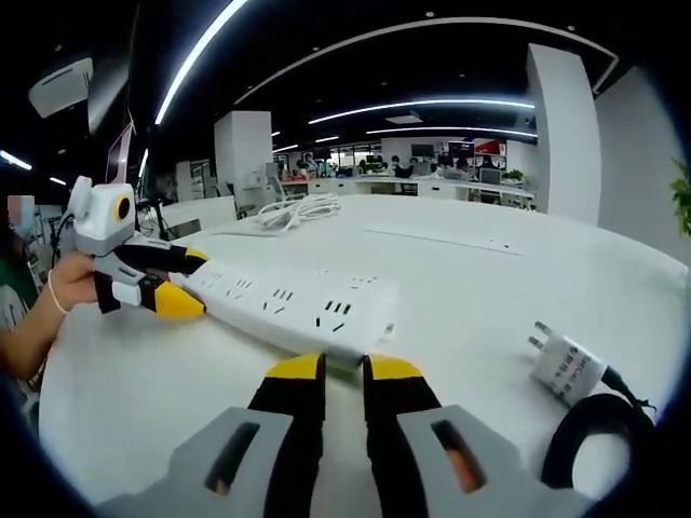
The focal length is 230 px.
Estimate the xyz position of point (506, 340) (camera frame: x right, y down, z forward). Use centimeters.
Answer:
(11.8, 6.0, 12.7)

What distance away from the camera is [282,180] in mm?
3566

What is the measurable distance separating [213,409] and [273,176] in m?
3.667

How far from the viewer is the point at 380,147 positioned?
17.142 feet

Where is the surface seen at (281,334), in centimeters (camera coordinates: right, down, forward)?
(-4.4, 5.3, 14.8)

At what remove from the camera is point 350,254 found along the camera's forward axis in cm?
31.7

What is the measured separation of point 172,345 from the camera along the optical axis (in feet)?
0.457

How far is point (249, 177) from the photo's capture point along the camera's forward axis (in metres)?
3.818

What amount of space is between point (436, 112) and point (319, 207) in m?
5.169

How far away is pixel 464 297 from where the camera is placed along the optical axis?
0.618 ft

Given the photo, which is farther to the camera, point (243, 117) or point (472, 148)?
point (472, 148)

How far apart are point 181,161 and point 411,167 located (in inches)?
201.87

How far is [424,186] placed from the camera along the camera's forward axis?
2.146 m

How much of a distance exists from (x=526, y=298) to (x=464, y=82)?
4509 millimetres

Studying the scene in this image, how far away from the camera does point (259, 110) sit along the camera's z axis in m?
3.763

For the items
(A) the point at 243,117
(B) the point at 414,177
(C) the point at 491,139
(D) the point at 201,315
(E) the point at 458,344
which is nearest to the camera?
(E) the point at 458,344

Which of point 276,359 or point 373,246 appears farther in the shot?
point 373,246
